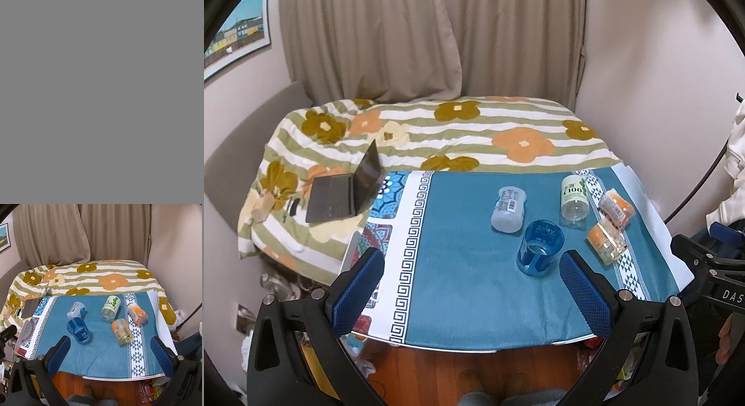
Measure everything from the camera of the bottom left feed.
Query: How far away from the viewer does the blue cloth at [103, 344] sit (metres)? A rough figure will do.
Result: 0.34 metres
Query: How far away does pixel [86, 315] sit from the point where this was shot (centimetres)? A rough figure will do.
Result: 44 centimetres
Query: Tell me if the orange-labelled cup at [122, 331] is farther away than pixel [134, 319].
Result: no
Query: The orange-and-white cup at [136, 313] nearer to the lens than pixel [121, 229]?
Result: yes
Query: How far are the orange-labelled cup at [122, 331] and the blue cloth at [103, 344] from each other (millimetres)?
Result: 91 millimetres
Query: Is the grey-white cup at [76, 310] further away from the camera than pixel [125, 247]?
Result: no
